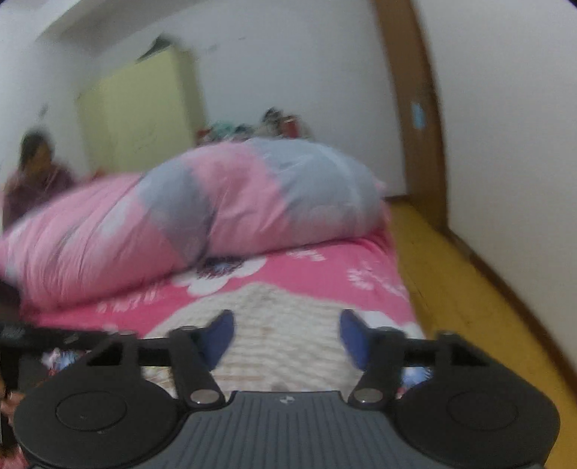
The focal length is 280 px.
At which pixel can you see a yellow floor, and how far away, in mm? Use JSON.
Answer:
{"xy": [458, 291], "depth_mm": 1053}

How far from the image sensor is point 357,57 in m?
1.89

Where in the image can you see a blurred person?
(34, 171)

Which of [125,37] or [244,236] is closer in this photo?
[244,236]

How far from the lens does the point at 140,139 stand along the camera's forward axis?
185.7cm

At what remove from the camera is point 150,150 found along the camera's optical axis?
6.204 ft

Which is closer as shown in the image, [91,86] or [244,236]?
[244,236]

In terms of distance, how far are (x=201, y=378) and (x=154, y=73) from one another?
2.27m

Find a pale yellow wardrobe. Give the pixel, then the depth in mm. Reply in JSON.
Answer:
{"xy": [139, 111], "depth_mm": 1780}

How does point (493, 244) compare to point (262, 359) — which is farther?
point (493, 244)

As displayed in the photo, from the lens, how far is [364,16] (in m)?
1.74

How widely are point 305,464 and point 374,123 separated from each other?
92.61 inches

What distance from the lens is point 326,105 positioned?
205.9 cm

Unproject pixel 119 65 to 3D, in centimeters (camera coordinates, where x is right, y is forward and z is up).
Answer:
(-160.4, 196.6, 164.7)

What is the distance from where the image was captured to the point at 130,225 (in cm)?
53.9

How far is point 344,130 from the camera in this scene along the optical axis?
6.952ft

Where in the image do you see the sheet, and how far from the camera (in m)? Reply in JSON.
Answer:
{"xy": [327, 264], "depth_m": 0.530}

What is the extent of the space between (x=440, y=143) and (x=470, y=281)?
784 millimetres

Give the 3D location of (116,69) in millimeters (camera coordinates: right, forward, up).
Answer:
(-1644, 1976, 1618)

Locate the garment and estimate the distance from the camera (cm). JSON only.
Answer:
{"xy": [282, 321], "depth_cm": 23.8}

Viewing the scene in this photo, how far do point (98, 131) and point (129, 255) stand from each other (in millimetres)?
1956

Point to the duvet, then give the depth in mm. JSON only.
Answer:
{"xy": [214, 205], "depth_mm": 598}

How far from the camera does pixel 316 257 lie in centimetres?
56.7
